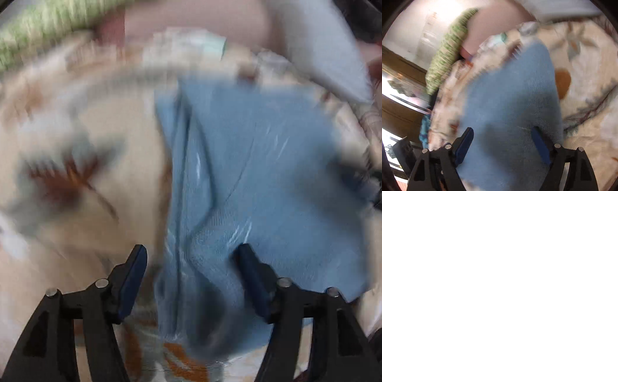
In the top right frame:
Which one is closer up, the point at <564, 103> or the garment at <507, 102>?
the point at <564, 103>
Is the point at <525, 27> farther from the camera than the point at <464, 48>, or is it the other way around?
the point at <464, 48>
Ranking the point at <498, 67> and the point at <469, 65> by distance from the camera, which comes out farther?
the point at <469, 65>
What's the distance to the point at <504, 49> from the camera position (meters)?
approximately 0.28 meters
how far is the point at <464, 48> from the garment at <507, 102> in real life
Answer in meters.
approximately 0.47 meters
